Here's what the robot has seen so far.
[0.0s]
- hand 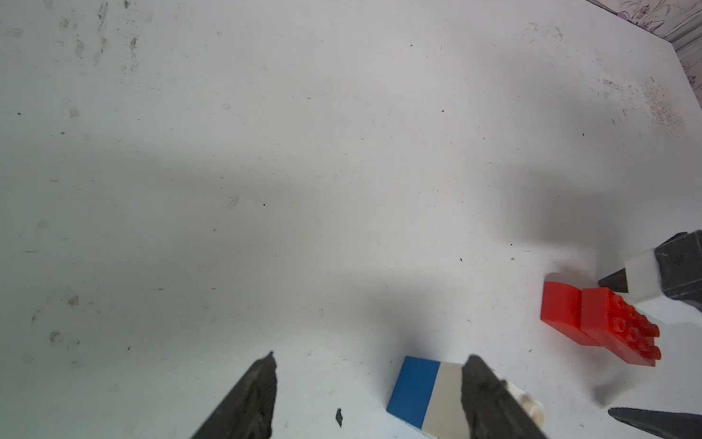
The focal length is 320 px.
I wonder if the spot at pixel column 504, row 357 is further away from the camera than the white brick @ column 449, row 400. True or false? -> True
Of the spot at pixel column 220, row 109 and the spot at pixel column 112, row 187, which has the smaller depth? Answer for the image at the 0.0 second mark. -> spot at pixel column 112, row 187
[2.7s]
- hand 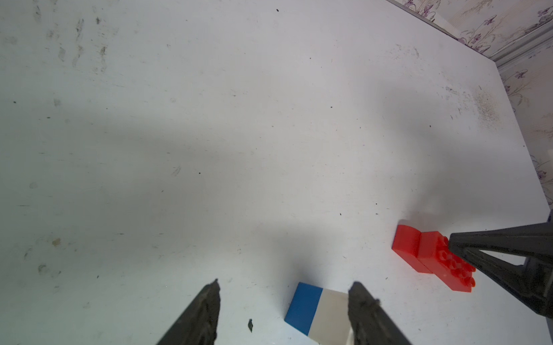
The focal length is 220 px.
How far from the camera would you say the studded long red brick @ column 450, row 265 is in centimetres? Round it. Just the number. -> 23
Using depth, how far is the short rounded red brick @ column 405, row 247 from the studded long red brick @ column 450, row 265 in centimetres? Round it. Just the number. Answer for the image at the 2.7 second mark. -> 4
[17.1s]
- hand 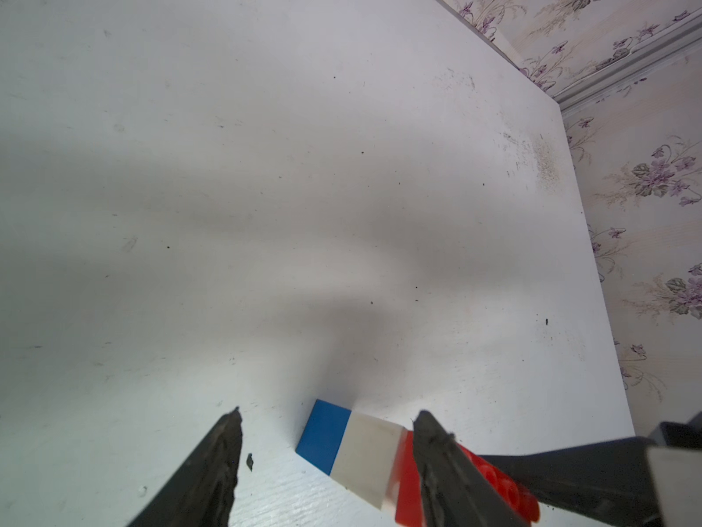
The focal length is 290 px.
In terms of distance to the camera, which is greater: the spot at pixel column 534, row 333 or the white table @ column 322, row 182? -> spot at pixel column 534, row 333
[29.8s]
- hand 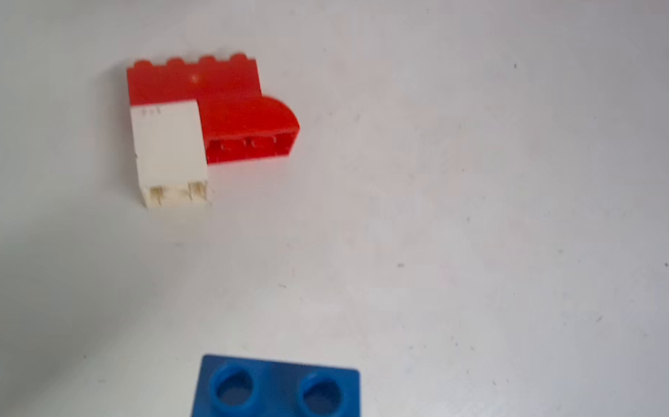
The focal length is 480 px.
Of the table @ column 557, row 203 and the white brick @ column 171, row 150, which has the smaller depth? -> white brick
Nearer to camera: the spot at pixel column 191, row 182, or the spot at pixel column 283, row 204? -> spot at pixel column 191, row 182
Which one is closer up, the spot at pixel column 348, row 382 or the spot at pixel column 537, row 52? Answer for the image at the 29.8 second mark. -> spot at pixel column 348, row 382
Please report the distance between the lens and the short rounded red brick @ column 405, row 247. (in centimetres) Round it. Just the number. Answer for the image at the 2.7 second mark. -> 25
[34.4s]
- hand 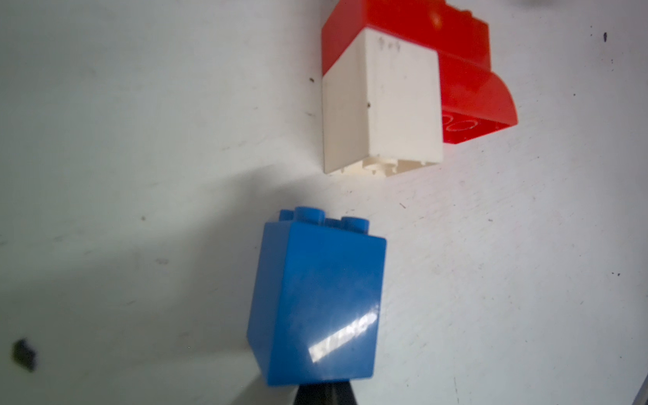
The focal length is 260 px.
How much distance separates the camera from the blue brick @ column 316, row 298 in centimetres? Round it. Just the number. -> 7
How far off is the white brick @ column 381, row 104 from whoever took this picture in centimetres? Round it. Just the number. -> 9
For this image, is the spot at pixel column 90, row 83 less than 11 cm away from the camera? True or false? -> True
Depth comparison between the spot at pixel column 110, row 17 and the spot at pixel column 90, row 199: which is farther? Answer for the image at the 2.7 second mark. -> spot at pixel column 110, row 17
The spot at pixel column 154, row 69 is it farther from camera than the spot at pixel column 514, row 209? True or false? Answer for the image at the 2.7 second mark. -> False
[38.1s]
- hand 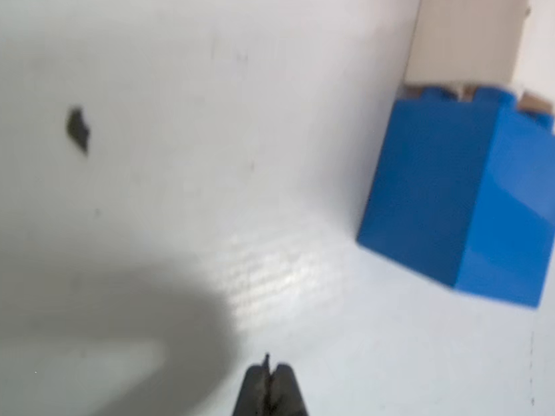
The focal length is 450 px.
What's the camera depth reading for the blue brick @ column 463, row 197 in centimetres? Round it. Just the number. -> 10
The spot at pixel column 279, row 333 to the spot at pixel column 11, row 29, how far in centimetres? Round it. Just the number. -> 8
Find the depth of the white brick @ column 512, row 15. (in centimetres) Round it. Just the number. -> 9
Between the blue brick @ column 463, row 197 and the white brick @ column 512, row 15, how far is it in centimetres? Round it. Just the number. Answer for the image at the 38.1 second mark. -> 4
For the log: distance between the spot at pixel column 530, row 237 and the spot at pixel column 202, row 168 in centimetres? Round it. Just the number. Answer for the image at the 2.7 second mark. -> 29
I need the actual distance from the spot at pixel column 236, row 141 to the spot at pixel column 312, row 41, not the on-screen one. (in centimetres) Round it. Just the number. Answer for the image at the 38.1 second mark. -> 3
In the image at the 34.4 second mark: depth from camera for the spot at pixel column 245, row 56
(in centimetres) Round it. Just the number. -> 10
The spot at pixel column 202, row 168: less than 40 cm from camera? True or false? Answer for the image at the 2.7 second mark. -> True
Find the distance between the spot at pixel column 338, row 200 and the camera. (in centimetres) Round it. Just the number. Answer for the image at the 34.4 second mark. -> 11
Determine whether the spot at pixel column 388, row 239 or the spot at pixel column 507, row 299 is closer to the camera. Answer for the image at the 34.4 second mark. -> spot at pixel column 388, row 239
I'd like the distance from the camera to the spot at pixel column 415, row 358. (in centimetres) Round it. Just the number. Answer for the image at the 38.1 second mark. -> 14
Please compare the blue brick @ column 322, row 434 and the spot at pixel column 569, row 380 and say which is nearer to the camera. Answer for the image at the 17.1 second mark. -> blue brick @ column 322, row 434
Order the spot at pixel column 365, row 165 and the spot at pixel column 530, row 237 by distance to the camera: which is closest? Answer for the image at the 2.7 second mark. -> spot at pixel column 530, row 237
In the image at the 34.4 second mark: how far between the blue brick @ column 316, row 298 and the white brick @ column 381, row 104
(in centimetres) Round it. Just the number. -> 6
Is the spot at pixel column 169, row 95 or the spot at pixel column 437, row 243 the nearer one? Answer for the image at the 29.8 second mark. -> spot at pixel column 169, row 95
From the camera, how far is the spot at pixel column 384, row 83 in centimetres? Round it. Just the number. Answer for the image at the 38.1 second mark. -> 11
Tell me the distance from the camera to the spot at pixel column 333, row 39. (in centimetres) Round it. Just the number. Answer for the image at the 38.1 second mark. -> 10
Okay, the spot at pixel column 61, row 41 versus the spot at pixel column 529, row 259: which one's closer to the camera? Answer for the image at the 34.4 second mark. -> spot at pixel column 61, row 41
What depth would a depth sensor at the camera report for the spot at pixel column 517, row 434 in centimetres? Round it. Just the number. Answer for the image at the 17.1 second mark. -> 34
